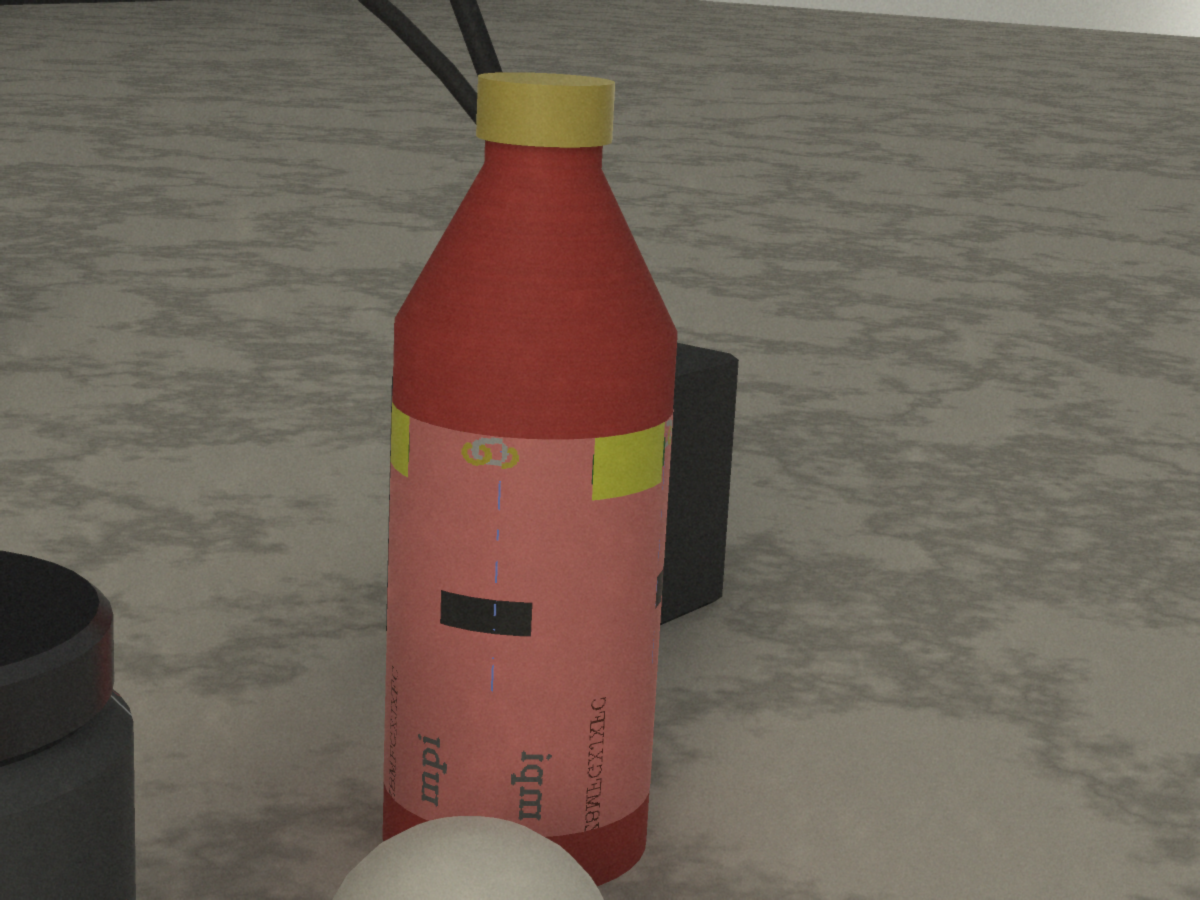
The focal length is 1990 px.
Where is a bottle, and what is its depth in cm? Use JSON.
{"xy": [530, 493], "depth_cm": 42.6}
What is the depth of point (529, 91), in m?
0.42
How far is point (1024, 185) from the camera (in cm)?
173.9
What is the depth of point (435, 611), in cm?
43.9
